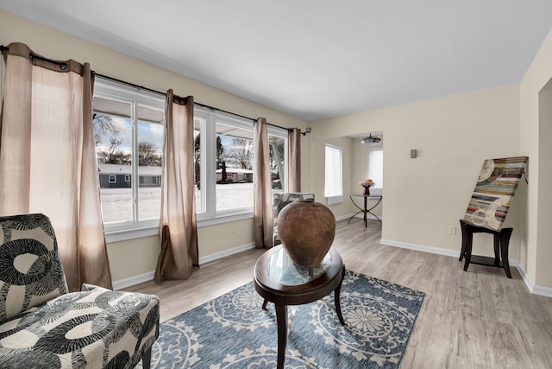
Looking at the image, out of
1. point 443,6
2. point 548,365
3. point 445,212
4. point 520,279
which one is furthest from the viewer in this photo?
point 445,212

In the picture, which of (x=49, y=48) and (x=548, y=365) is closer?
(x=548, y=365)

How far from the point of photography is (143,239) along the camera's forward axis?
2574 millimetres

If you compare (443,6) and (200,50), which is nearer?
(443,6)

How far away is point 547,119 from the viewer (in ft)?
7.39

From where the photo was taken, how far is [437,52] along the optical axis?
2334 mm

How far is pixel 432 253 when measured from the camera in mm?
3523

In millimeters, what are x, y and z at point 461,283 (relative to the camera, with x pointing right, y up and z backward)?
(2012, -1069, -2537)

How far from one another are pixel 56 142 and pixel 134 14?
4.01 ft

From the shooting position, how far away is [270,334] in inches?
66.7

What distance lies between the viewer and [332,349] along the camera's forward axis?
1541 millimetres

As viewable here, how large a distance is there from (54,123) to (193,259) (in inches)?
75.2

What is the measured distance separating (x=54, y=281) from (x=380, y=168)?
650cm

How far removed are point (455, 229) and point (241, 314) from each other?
129 inches

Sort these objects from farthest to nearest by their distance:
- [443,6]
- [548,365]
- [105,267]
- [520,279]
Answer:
[520,279] → [105,267] → [443,6] → [548,365]

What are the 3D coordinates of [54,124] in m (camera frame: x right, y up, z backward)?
(-1.84, 0.50, -1.94)

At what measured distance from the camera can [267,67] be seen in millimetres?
2678

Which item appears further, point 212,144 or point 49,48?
point 212,144

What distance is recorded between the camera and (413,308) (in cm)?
202

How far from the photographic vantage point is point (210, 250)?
326 cm

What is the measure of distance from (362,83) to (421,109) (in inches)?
50.8

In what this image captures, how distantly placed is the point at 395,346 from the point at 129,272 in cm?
252

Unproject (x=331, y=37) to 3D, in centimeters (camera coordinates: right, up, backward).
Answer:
(50, 132, -210)
